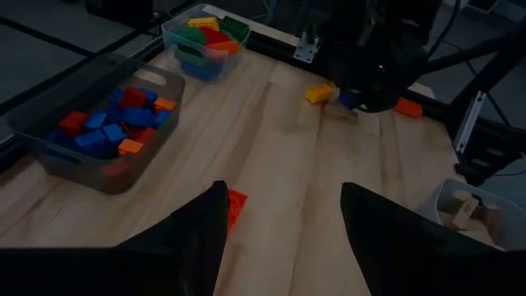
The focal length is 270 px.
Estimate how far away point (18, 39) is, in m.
1.737
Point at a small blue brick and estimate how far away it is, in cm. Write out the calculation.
Location: (140, 117)
Opposite edges: (123, 116), (154, 116)
Apparent size = 154 - 123 = 31 px
Physical size ≈ 4.4 cm
Distance = focal length * physical size / apparent size = 270 * 4.4 / 31 = 38.3 cm
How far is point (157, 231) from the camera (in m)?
0.065
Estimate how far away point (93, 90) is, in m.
0.414
